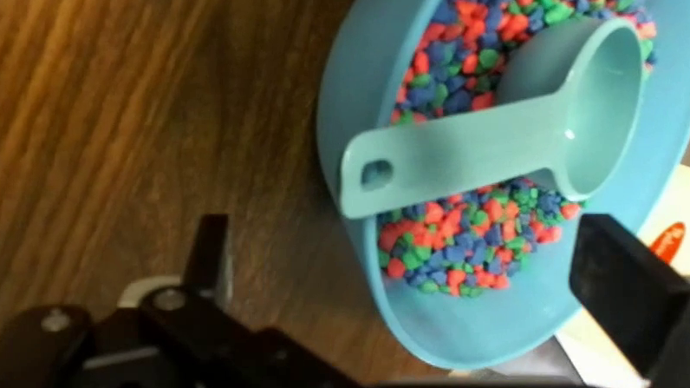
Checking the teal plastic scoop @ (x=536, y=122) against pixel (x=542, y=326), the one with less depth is the teal plastic scoop @ (x=536, y=122).
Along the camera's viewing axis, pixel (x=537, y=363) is 42.2cm out.
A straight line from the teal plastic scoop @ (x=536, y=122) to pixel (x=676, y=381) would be 11.1cm long.
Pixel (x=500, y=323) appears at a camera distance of 25.6cm.
